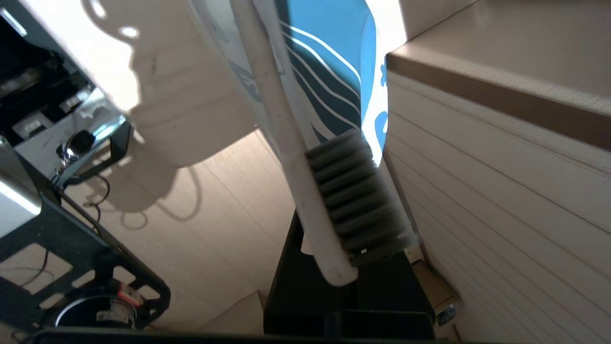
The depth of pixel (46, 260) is 36 centimetres.
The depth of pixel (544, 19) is 18 centimetres.
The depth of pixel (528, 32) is 18 centimetres.
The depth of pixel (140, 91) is 19 centimetres.
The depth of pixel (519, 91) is 15 centimetres.
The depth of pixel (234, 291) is 130 centimetres.
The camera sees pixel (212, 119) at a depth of 21 centimetres.
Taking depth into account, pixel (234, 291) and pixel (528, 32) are 134 centimetres apart.
